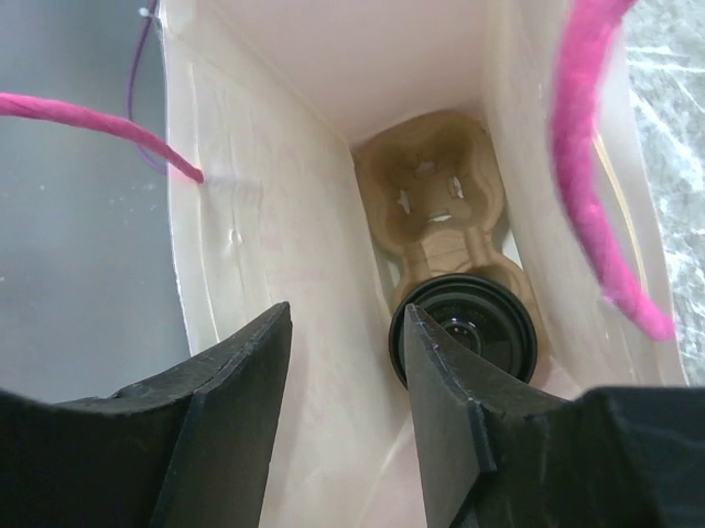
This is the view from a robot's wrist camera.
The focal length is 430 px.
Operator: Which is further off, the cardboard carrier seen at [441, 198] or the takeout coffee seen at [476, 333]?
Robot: the cardboard carrier
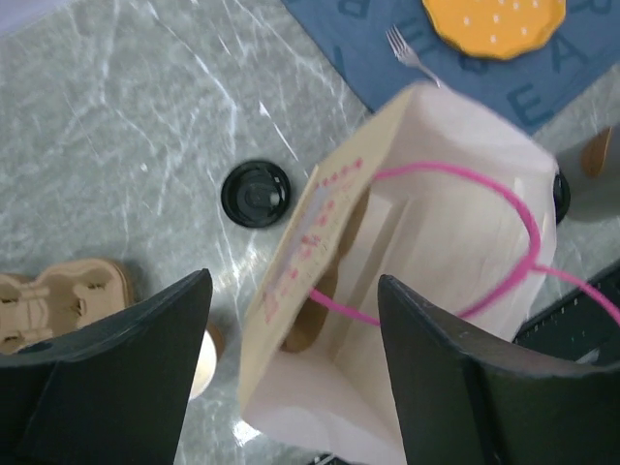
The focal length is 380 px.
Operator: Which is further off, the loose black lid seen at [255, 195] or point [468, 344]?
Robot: the loose black lid seen at [255, 195]
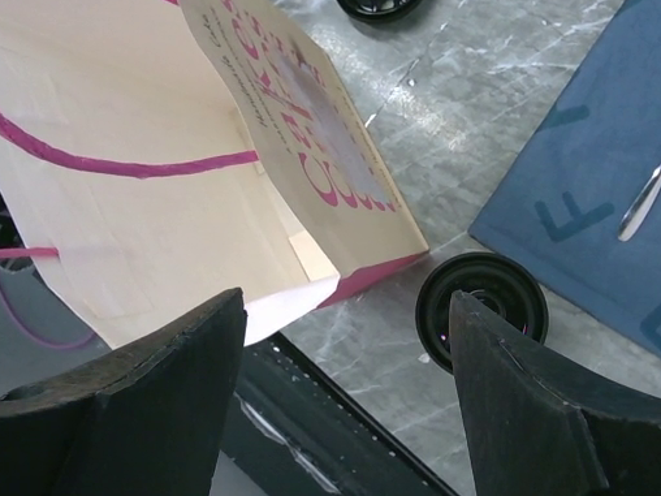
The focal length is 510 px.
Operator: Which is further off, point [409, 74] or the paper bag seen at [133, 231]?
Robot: point [409, 74]
